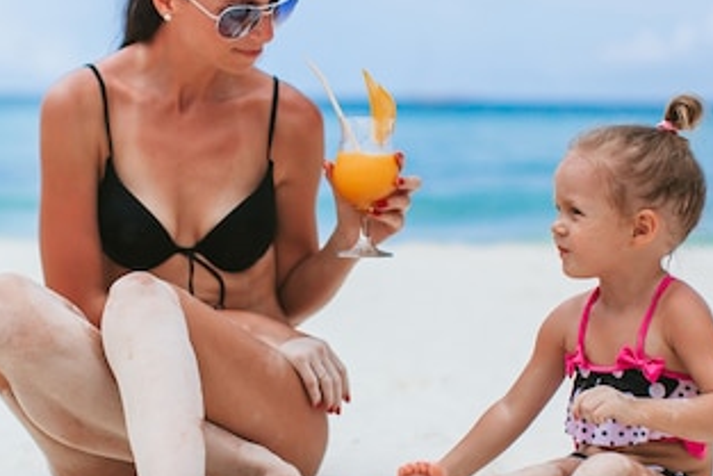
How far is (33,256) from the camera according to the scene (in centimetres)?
1166

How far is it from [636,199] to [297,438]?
1057 mm

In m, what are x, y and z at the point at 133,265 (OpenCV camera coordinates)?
(-0.57, 0.07, 3.84)

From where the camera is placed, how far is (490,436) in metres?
3.48

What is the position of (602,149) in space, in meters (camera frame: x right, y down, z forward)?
(0.54, -0.20, 3.37)

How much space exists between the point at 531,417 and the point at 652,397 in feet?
0.93

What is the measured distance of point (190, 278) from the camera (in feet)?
12.6

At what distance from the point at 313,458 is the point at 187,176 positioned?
0.79m

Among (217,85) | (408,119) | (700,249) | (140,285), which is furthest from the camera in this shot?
(408,119)

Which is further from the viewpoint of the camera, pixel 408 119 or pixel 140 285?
pixel 408 119

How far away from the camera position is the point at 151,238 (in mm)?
3785

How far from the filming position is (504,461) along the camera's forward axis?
15.4ft

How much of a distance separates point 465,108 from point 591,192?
43518 mm

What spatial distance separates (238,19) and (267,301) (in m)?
0.82

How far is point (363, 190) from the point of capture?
367 cm

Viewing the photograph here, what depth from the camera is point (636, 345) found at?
3405 mm

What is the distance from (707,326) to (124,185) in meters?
1.46

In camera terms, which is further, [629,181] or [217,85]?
[217,85]

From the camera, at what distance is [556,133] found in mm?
30587

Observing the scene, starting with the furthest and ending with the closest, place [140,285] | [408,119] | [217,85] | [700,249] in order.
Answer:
[408,119], [700,249], [217,85], [140,285]

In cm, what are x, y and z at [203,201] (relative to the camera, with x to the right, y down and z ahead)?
(-39, -9, 386)

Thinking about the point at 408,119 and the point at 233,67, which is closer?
the point at 233,67

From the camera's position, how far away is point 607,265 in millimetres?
3430
